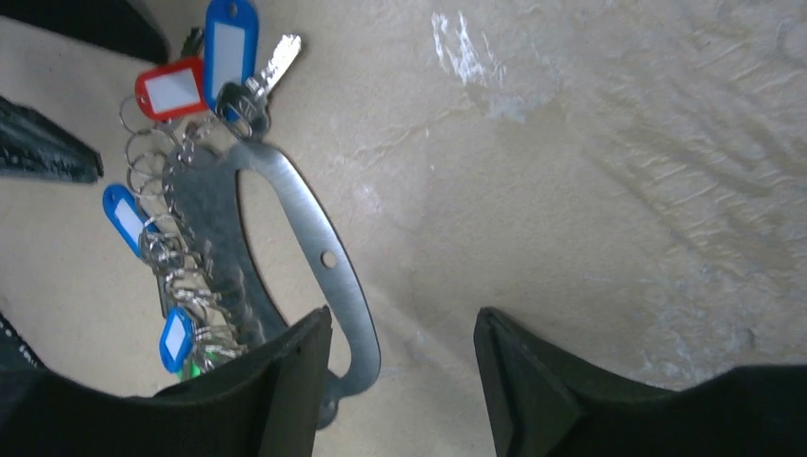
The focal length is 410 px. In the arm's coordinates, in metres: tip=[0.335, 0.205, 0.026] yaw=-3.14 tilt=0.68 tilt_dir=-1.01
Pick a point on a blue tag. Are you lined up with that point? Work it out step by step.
Blue tag: pixel (177, 332)
Spot straight below the gripper: (422, 291)
Error right in the image ≈ -0.141 m
Error up in the image ≈ -0.047 m
Image right, in the arm's axes = (cos(yaw), sin(yaw)) = (cos(-3.14), sin(-3.14)) = (-1.000, -0.002)
Image up, in the arm's axes = (-sin(yaw), cos(yaw)) = (0.002, -1.000)
Move = error right * image right + error up * image up = -0.141 * (-1.000, -0.002) + (-0.047) * (0.002, -1.000) = (0.141, 0.047) m
Target = tip + move = (0.335, 0.205) + (0.141, 0.047) = (0.476, 0.252) m
Length of the move = sqrt(0.141^2 + 0.047^2) = 0.149 m
Lined up (within 0.02 m)? 0.149 >= 0.02, so no
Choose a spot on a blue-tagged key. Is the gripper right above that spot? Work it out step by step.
Blue-tagged key: pixel (230, 23)
Spot straight below the gripper: (422, 291)
Error right in the image ≈ -0.081 m
Error up in the image ≈ 0.103 m
Image right, in the arm's axes = (cos(yaw), sin(yaw)) = (cos(-3.14), sin(-3.14)) = (-1.000, -0.002)
Image up, in the arm's axes = (-sin(yaw), cos(yaw)) = (0.002, -1.000)
Move = error right * image right + error up * image up = -0.081 * (-1.000, -0.002) + 0.103 * (0.002, -1.000) = (0.081, -0.103) m
Target = tip + move = (0.335, 0.205) + (0.081, -0.103) = (0.416, 0.102) m
Length of the move = sqrt(0.081^2 + (-0.103)^2) = 0.131 m
Lined up (within 0.02 m)? 0.131 >= 0.02, so no
